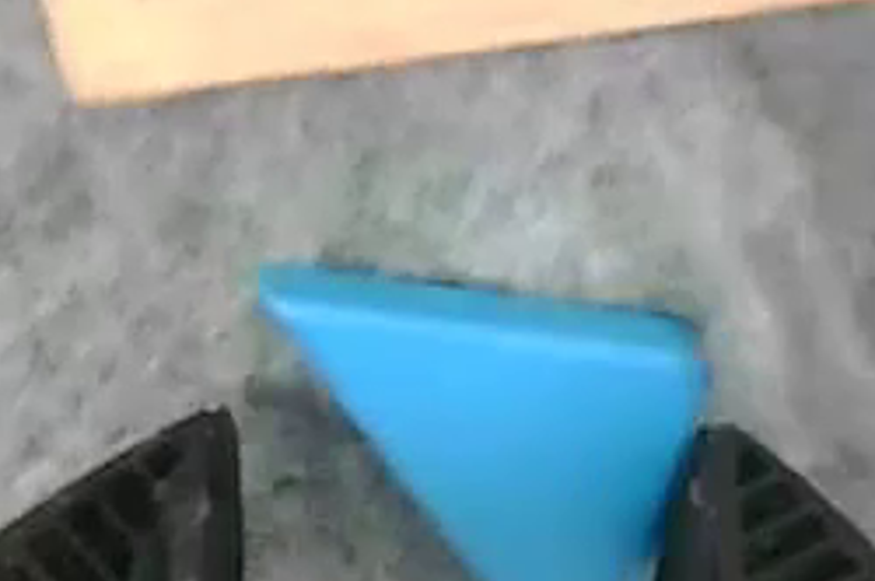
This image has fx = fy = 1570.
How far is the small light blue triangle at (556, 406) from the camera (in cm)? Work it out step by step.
Physical size: about 2.4 cm
Edge pixels: (422, 513), (672, 315)
Size in the image = sqrt((672 - 422)^2 + (513 - 315)^2) = 319 px
Distance from the camera = focal length * physical size / size in the image = 1570 * 2.4 / 319 = 11.8 cm
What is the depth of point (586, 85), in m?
0.119
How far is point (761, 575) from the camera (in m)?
0.107
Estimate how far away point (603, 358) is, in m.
0.117
